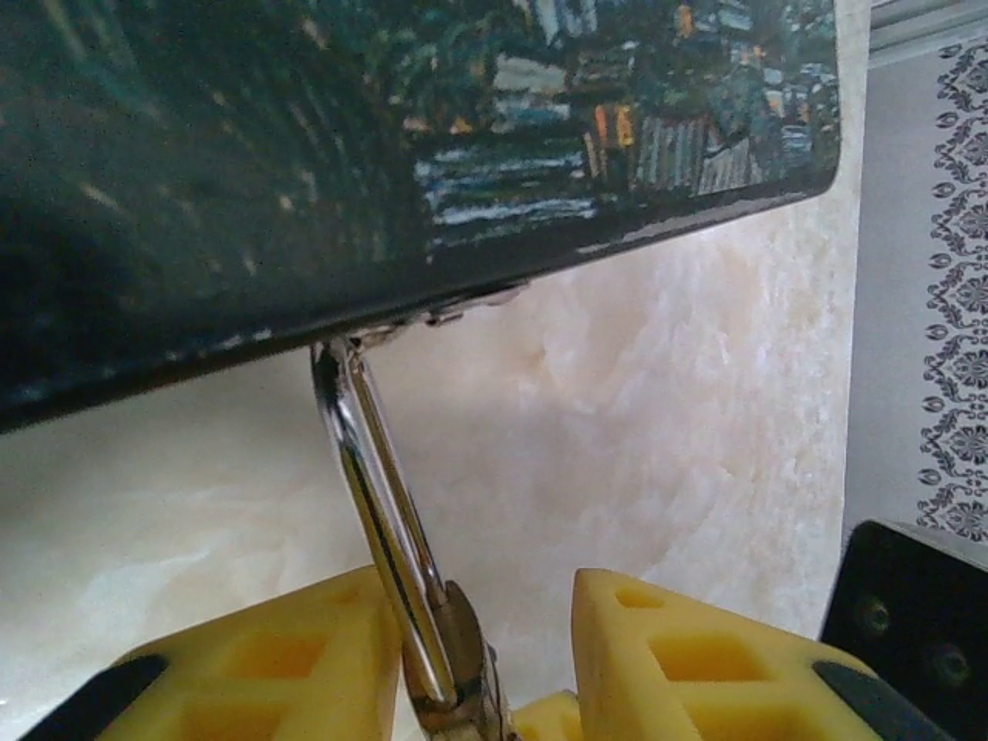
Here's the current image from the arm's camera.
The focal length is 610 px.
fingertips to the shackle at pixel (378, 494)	0.030m.
